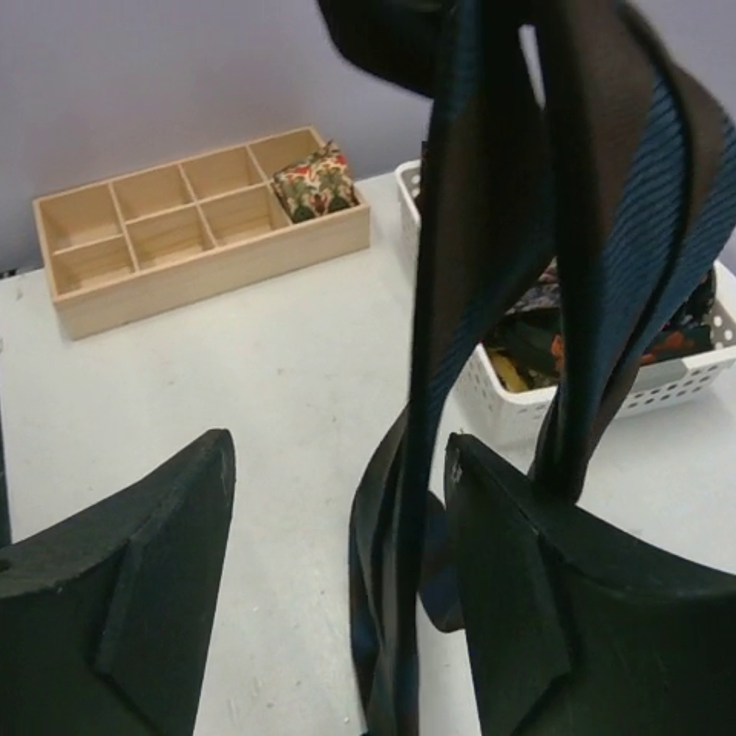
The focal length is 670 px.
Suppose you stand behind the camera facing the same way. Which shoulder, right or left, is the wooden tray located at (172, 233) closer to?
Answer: Left
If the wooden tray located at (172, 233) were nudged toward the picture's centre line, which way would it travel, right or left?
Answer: Right
